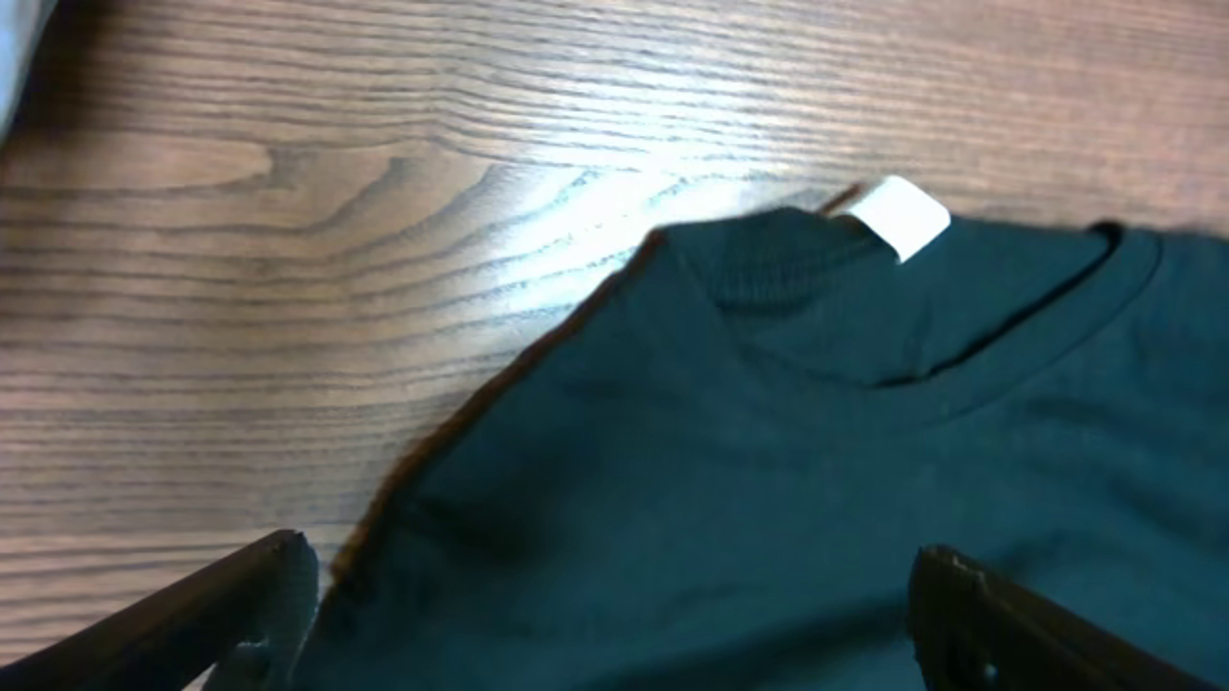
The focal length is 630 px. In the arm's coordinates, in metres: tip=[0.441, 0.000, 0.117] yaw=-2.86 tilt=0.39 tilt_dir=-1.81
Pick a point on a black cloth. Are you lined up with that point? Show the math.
Black cloth: pixel (809, 405)
Going straight down, the gripper lands at: (542, 406)
Gap right in the image ≈ 0.099 m
Gap up in the image ≈ -0.004 m
Image right, in the arm's axes = (cos(yaw), sin(yaw)) = (cos(-2.86), sin(-2.86)) = (-0.961, -0.278)
Image up, in the arm's axes = (-sin(yaw), cos(yaw)) = (0.278, -0.961)
Move = gap right × image right + gap up × image up = 0.099 × (-0.961, -0.278) + (-0.004) × (0.278, -0.961) = (-0.096, -0.024) m
Goal = tip + move = (0.441, 0.000) + (-0.096, -0.024) = (0.345, -0.024) m
Length of the move = √((-0.096)² + (-0.024)²) = 0.099 m
Lined up (within 0.02 m)? 0.099 ≥ 0.02, so no
